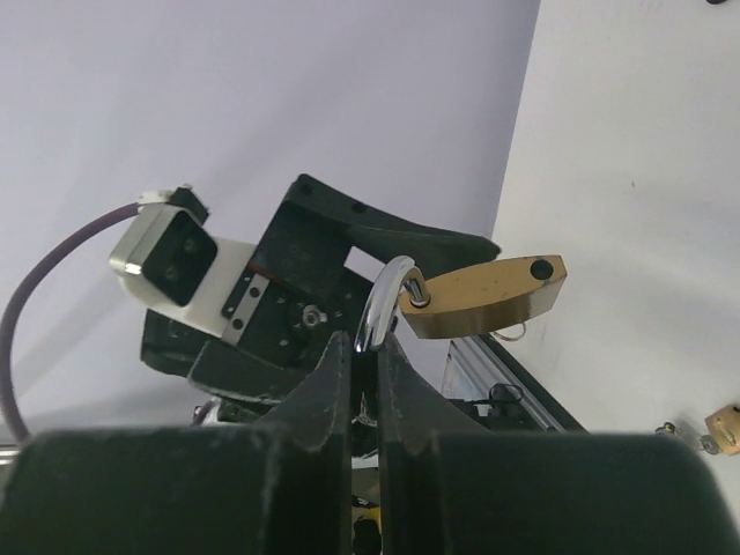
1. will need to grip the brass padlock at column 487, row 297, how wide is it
around 2.7 cm
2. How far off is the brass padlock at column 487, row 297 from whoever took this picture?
around 17.3 cm
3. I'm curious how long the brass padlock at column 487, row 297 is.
around 6.4 cm
